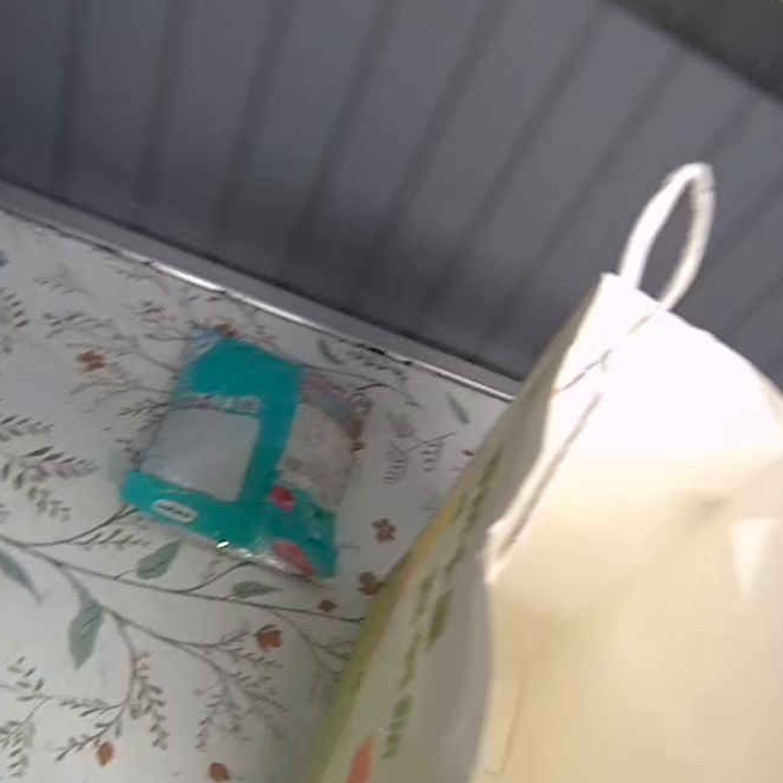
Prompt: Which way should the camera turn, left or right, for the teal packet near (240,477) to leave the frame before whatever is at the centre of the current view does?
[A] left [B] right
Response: [B] right

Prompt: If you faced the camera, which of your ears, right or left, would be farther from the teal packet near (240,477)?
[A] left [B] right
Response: [A] left

